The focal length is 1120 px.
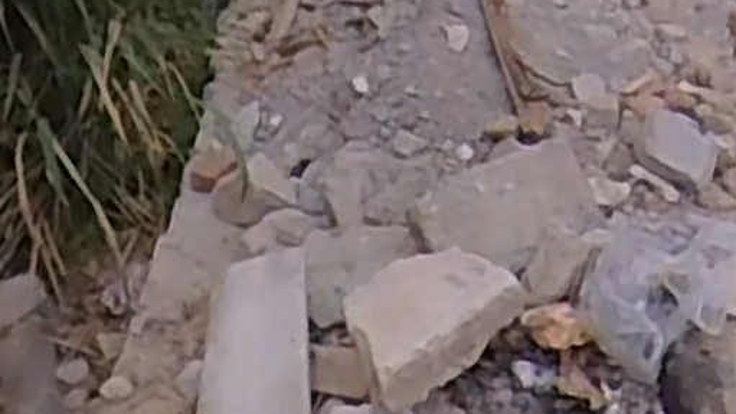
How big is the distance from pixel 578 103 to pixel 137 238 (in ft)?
3.984

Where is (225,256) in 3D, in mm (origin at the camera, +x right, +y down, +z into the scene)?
(-288, 101, 2320)

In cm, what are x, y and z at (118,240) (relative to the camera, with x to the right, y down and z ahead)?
(-62.9, 8.6, 291.9)

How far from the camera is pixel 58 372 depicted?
271.1cm

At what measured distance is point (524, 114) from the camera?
7.440 ft

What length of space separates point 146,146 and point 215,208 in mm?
379

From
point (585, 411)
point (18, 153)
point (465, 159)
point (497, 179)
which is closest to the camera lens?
point (585, 411)

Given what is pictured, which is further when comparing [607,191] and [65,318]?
[65,318]

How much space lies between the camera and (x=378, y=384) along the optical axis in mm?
1610

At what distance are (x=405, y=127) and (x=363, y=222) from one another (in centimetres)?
25.5

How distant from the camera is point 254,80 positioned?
2936 millimetres

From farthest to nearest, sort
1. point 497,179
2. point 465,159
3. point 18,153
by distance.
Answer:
point 18,153 > point 465,159 > point 497,179

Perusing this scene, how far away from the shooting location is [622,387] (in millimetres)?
1777

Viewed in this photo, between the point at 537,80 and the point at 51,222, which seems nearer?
the point at 537,80

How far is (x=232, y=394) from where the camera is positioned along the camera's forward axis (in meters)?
1.651

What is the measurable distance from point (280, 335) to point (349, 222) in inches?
18.44

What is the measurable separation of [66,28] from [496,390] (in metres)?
1.537

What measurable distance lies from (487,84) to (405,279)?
2.574 ft

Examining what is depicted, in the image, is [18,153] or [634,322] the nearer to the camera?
[634,322]

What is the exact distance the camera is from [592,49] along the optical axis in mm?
2679

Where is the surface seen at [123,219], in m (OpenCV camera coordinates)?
(-0.621, 0.034, 2.933)

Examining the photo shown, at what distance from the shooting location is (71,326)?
9.206 ft

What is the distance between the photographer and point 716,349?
175.7cm
